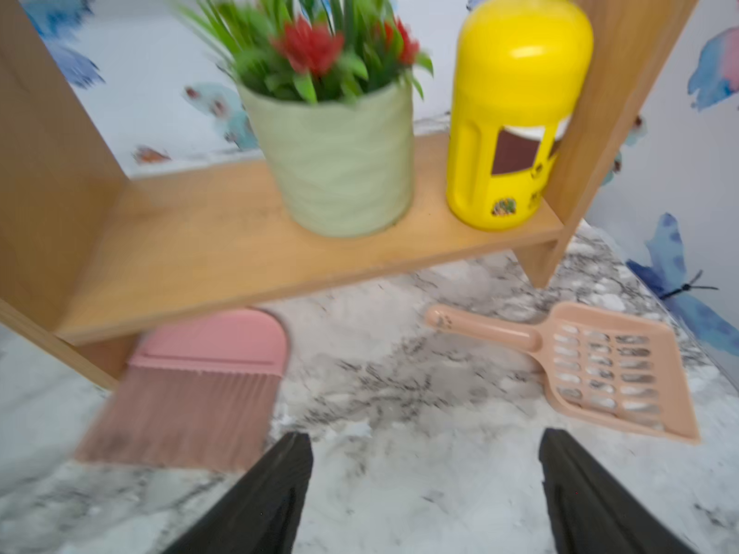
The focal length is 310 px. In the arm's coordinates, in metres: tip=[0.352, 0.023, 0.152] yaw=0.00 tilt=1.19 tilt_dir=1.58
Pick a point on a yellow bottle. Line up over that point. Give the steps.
Yellow bottle: at (526, 41)
Spot straight below the gripper: (422, 510)
Offset right in the picture ≈ 0.053 m
Offset up in the picture ≈ 0.155 m
Picture right, in the arm's axes = (cos(yaw), sin(yaw)) = (cos(0.00), sin(0.00)) = (1.000, 0.000)
Picture up, in the arm's axes = (-sin(yaw), cos(yaw)) = (0.000, 1.000)
Move = offset right * picture right + offset up * picture up = 0.053 * (1.000, 0.000) + 0.155 * (0.000, 1.000) = (0.053, 0.155) m
New position = tip + move = (0.352, 0.023) + (0.053, 0.155) = (0.405, 0.178) m
Length of the move = sqrt(0.053^2 + 0.155^2) = 0.164 m
Lined up already (within 0.02 m)? 0.164 >= 0.02, so no
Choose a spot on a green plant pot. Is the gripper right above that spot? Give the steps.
Green plant pot: at (338, 151)
Spot straight below the gripper: (422, 510)
Offset right in the picture ≈ -0.045 m
Offset up in the picture ≈ 0.137 m
Picture right, in the arm's axes = (cos(yaw), sin(yaw)) = (cos(0.00), sin(0.00)) = (1.000, 0.000)
Picture up, in the arm's axes = (-sin(yaw), cos(yaw)) = (0.000, 1.000)
Move = offset right * picture right + offset up * picture up = -0.045 * (1.000, 0.000) + 0.137 * (0.000, 1.000) = (-0.045, 0.137) m
New position = tip + move = (0.352, 0.023) + (-0.045, 0.137) = (0.307, 0.160) m
Length of the move = sqrt((-0.045)^2 + 0.137^2) = 0.144 m
Lined up (within 0.02 m)? 0.144 >= 0.02, so no
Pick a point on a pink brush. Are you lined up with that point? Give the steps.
Pink brush: at (188, 412)
Spot straight below the gripper: (422, 510)
Offset right in the picture ≈ -0.164 m
Offset up in the picture ≈ 0.050 m
Picture right, in the arm's axes = (cos(yaw), sin(yaw)) = (cos(0.00), sin(0.00)) = (1.000, 0.000)
Picture up, in the arm's axes = (-sin(yaw), cos(yaw)) = (0.000, 1.000)
Move = offset right * picture right + offset up * picture up = -0.164 * (1.000, 0.000) + 0.050 * (0.000, 1.000) = (-0.164, 0.050) m
New position = tip + move = (0.352, 0.023) + (-0.164, 0.050) = (0.188, 0.073) m
Length of the move = sqrt((-0.164)^2 + 0.050^2) = 0.171 m
Lined up (within 0.02 m)? 0.171 >= 0.02, so no
